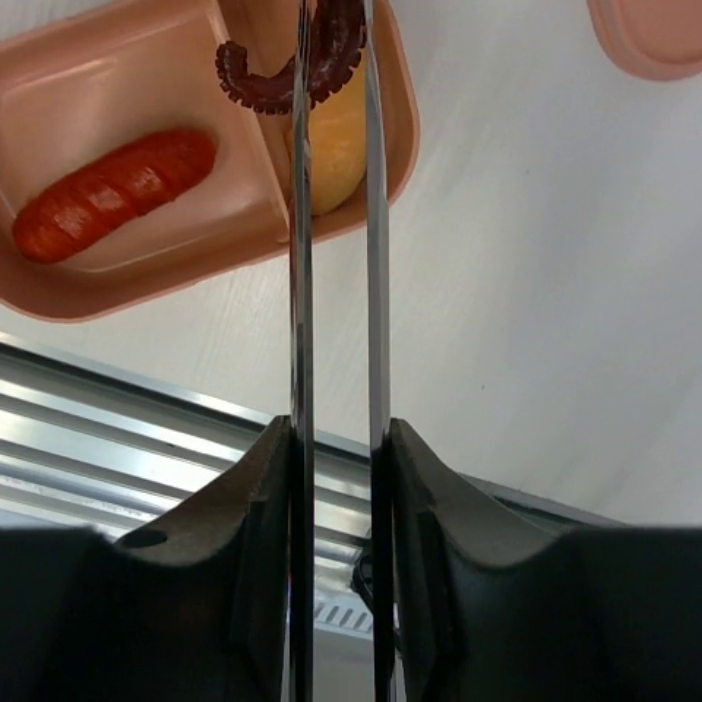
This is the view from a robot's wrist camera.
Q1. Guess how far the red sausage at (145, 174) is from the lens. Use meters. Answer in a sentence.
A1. Measured from the camera, the red sausage at (145, 174) is 0.224 meters away.

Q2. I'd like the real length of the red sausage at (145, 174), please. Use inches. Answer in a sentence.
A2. The longest side of the red sausage at (145, 174) is approximately 3.7 inches.

